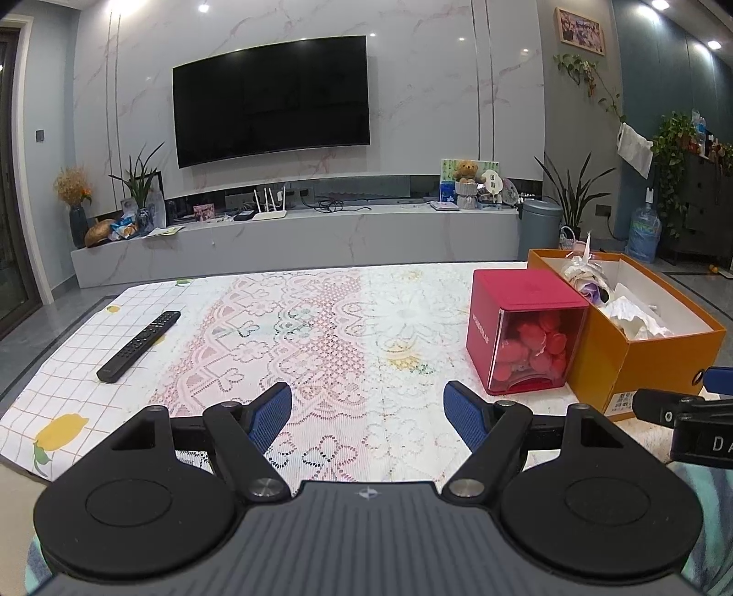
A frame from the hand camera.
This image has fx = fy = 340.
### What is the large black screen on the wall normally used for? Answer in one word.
Watching

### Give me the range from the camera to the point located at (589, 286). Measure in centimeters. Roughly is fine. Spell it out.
Thirty-nine centimetres

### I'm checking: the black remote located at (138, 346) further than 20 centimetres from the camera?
Yes

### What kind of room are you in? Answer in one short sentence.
You are in a living room.

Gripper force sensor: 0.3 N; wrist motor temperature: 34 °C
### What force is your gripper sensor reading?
0.3 N

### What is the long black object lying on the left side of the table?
A remote control

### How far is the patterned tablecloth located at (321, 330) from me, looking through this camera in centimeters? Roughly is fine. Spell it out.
Fifty-two centimetres

